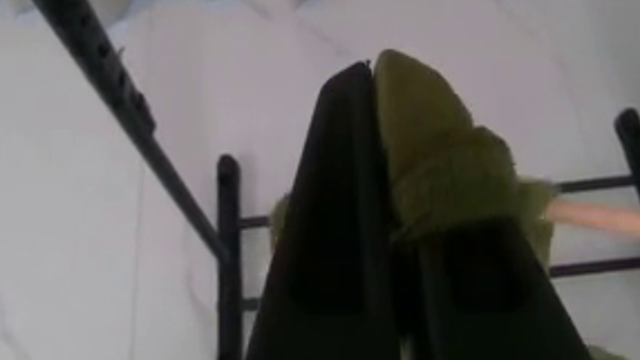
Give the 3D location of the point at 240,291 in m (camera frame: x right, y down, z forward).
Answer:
(-0.129, 0.181, 1.205)

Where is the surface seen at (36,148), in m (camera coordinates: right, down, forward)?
(-0.540, -0.061, 1.374)

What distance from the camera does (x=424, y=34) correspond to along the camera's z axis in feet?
4.611

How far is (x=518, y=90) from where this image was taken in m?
1.335

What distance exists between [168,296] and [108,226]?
0.177 metres

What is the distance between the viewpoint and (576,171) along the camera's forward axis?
1.259 meters

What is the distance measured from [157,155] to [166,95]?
0.565 metres

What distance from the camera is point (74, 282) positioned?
1.257 m

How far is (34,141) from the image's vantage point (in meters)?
1.382

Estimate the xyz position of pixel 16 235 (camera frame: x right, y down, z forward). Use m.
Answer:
(-0.542, 0.099, 1.302)

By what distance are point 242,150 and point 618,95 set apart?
2.286 feet

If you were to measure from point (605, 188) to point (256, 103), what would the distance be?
0.642 metres

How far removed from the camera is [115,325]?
1219 millimetres

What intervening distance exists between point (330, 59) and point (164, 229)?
44.7 cm

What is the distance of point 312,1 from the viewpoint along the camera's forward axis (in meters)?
1.464

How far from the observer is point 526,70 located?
1.351 metres

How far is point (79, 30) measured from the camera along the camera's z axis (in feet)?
2.120

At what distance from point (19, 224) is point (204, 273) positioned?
36.3 centimetres
